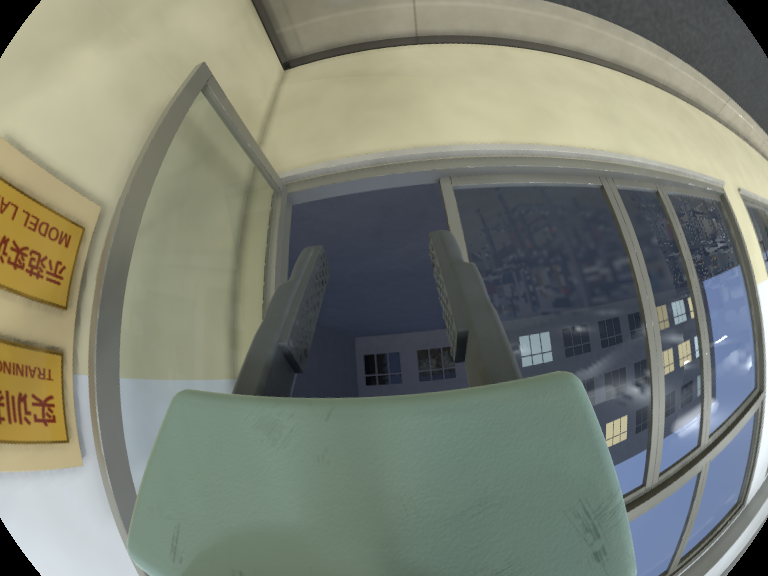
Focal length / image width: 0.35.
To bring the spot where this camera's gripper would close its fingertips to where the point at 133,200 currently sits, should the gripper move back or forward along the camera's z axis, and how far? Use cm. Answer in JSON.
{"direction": "forward", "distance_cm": 7.9}

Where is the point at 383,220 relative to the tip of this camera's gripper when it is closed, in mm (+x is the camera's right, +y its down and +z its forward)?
(-3, -725, 2795)

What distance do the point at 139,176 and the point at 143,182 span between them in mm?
10

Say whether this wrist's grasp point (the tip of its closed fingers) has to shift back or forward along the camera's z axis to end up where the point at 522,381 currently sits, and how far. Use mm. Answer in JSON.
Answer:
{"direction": "back", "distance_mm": 93}

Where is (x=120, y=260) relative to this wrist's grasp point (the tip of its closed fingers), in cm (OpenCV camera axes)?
(-29.1, -0.8, 6.4)

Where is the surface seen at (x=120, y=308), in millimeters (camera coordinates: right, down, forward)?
(-288, 22, 194)

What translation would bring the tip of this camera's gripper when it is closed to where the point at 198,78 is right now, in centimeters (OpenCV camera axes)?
(-31.8, -33.9, 15.3)

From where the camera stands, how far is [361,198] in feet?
8.148

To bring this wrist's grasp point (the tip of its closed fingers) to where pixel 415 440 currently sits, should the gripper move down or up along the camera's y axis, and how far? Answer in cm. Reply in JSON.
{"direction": "down", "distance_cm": 4.5}

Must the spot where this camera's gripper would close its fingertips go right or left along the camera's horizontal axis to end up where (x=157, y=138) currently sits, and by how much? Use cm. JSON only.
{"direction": "left", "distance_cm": 30.5}

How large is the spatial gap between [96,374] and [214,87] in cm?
50.1

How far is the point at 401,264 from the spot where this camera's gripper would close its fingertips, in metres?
4.209

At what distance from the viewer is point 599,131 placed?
68.9 centimetres

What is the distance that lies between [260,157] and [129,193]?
40.3 centimetres

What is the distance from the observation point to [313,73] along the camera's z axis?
94.9 centimetres

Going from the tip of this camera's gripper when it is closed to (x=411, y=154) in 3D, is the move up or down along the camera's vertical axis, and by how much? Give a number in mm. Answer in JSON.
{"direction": "up", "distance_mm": 354}

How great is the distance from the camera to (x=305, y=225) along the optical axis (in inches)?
112.79

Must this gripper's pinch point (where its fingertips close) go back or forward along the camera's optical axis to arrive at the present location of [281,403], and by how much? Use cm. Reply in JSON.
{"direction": "back", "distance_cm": 9.0}

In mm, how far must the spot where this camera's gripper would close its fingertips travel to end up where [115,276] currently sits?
295

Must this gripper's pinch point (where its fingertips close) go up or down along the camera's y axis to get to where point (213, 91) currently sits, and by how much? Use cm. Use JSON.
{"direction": "up", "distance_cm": 34.3}
